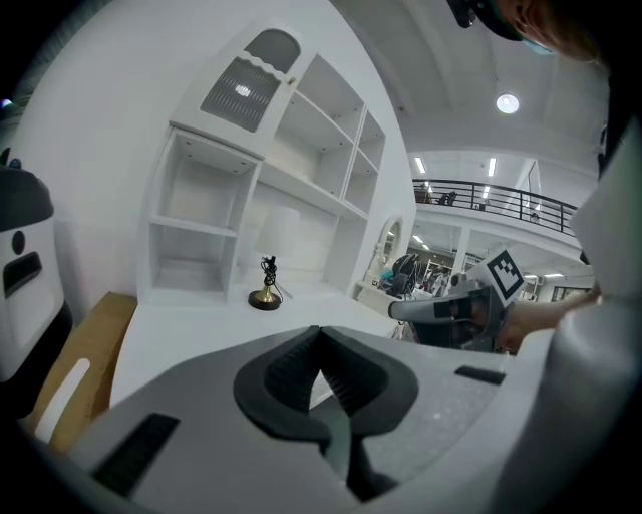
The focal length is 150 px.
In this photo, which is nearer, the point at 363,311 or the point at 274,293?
the point at 274,293

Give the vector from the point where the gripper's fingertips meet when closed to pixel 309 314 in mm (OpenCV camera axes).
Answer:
(-56, 190, 489)

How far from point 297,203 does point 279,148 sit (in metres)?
0.307

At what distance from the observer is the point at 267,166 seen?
1.502 ft

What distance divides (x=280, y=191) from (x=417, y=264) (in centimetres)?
142.5

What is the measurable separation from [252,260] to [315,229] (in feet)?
1.424

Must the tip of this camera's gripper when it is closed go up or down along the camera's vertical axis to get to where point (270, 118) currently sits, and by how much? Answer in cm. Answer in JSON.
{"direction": "up", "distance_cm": 48.9}

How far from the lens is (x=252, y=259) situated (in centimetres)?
73.9

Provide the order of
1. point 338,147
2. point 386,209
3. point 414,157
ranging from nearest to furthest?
point 338,147, point 386,209, point 414,157

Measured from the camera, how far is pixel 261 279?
2.545 feet

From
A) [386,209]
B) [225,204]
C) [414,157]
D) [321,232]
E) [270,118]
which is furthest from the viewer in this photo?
[414,157]

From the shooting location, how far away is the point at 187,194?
0.456 metres

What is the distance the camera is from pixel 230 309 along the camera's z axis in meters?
0.455

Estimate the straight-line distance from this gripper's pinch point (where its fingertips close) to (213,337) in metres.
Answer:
0.388

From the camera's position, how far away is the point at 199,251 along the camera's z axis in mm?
550

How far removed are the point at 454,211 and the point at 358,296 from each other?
3854mm

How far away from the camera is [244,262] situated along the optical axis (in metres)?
0.715

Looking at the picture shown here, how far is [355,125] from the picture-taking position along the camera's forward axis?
0.659 meters

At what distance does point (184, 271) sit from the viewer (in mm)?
516

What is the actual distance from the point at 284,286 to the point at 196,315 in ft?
1.537

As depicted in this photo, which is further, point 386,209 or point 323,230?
point 386,209

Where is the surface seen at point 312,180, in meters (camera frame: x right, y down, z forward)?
(-0.050, -0.444, 0.831)

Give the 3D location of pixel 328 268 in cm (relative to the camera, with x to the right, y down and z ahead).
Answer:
(5.3, 9.1, 107.3)

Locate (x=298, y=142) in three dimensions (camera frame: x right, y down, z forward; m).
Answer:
(-0.122, -0.616, 0.700)

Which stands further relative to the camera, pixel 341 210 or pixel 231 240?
pixel 341 210

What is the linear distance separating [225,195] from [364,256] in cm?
122.2

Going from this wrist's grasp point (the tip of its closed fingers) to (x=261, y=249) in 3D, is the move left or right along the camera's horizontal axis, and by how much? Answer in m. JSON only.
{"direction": "left", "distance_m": 0.215}
